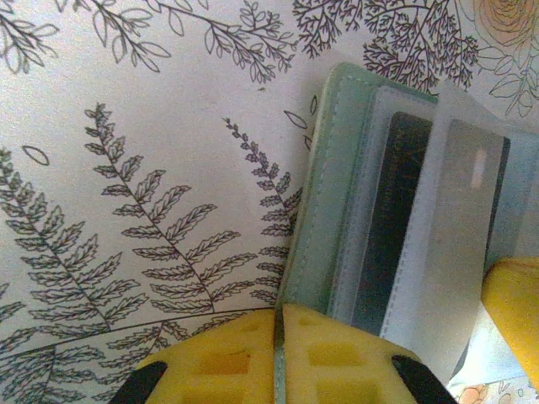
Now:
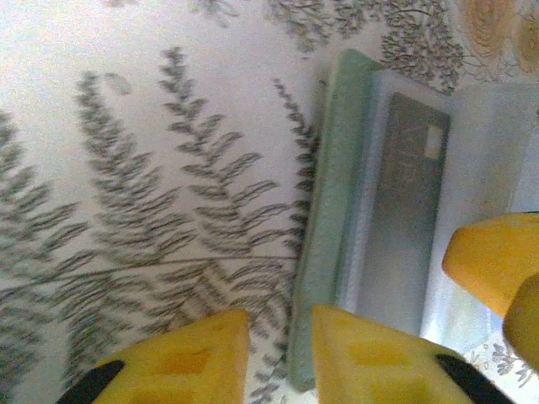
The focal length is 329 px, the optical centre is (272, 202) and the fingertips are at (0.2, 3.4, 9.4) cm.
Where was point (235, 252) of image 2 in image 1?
[195, 309]
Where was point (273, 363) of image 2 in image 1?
out of view
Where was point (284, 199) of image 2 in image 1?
[248, 248]
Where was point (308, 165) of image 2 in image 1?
[277, 207]
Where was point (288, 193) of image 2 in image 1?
[253, 241]
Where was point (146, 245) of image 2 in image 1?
[92, 314]
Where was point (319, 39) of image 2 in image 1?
[279, 63]
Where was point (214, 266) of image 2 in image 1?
[172, 326]
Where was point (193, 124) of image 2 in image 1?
[130, 184]
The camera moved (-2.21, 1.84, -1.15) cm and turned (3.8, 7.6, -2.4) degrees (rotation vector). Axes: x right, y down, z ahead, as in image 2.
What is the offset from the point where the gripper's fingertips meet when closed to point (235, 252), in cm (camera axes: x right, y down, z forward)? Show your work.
Same point in image 1: (195, 309)
Lens distortion: small
With the camera's turn undone = (195, 309) rotated by (-3.8, -7.6, 2.4) degrees = (139, 334)
Shift in x = 139 - 235 = -96 px
Pixels from centre = 139 - 272 = -133 px
Depth = (focal length × move right - pixels from centre × move ahead) / shift = (329 × (-2.21) - (-133) × (-1.15)) / (-96) = (-727.09 - 152.95) / (-96) = -880.04 / (-96) = 9.2 cm
Right of the camera = (x - centre x) × depth / focal length = (235 - 272) × 9.2 / 329 = -1.0 cm
Down from the camera = (y - centre y) × depth / focal length = (252 - 202) × 9.2 / 329 = 1.4 cm
Offset = (right, down, depth) - fingertips = (-1.0, 1.4, 9.2) - (0.2, 3.4, 9.4) = (-1.2, -2.0, -0.2) cm
Between the fingers? no
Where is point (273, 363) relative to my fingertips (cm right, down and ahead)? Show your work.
Same point in image 1: out of view, so can't triangulate
Estimated depth ≈ 10.2 cm
Right of the camera = (x - centre x) × depth / focal length = (273 - 272) × 10.2 / 329 = 0.0 cm
Down from the camera = (y - centre y) × depth / focal length = (363 - 202) × 10.2 / 329 = 5.0 cm
Offset = (right, down, depth) - fingertips = (0.0, 5.0, 10.2) - (0.2, 3.4, 9.4) = (-0.2, 1.6, 0.8) cm
Between the fingers? maybe
